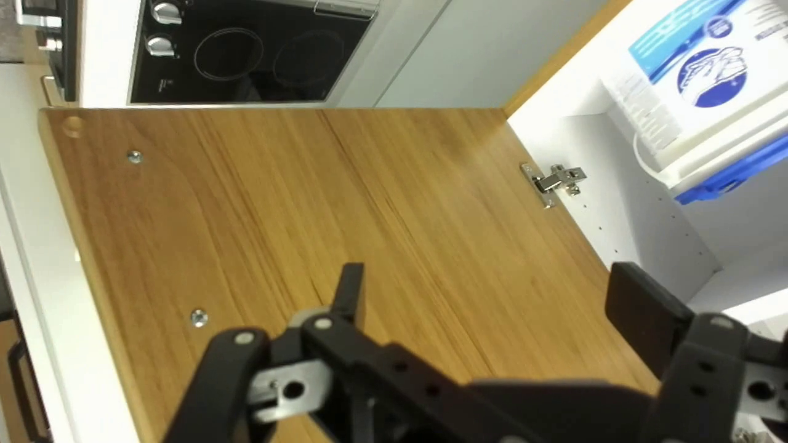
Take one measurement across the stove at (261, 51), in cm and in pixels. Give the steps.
Real size ≈ 49.5 cm
Endpoints: (136, 51), (353, 51)
Size in the image = 353 - 136 = 217 px
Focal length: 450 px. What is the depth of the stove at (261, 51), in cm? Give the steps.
Distance = focal length * real size / size in the image = 450 * 49.5 / 217 = 102.6 cm
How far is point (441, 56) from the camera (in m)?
1.030
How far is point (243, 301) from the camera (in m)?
0.251
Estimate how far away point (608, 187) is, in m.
0.628
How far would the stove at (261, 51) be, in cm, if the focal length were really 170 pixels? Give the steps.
Distance = focal length * real size / size in the image = 170 * 49.5 / 217 = 38.8 cm
